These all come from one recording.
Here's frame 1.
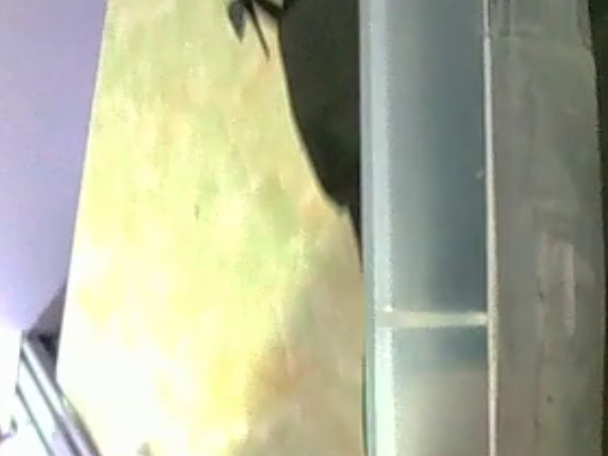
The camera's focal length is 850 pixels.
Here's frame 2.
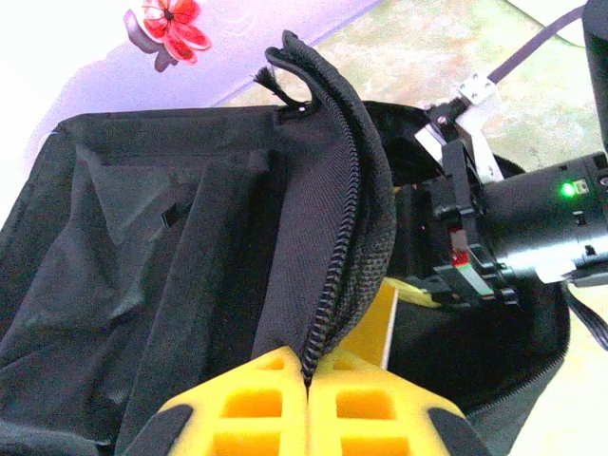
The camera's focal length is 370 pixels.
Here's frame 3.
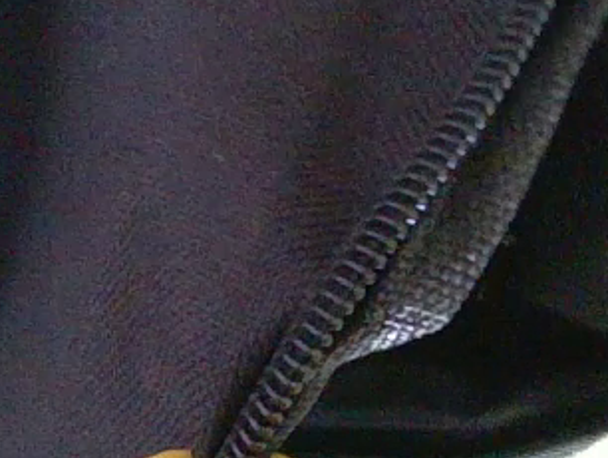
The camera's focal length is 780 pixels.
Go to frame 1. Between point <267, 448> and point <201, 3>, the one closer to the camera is point <267, 448>.
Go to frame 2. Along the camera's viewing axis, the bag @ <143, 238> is 0.30 meters out.
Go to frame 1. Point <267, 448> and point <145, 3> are 0.28 meters apart.
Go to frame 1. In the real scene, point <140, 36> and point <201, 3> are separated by 0.08 meters, point to point.
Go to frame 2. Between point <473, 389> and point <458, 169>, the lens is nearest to point <458, 169>.
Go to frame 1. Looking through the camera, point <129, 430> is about 0.50 meters away.
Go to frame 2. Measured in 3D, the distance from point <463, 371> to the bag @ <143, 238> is 0.25 meters.
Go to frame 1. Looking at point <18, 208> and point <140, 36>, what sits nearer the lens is point <140, 36>.
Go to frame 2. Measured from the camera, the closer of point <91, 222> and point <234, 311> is point <234, 311>.
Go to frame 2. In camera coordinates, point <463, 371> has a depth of 0.22 meters.
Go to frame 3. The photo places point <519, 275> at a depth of 0.19 meters.
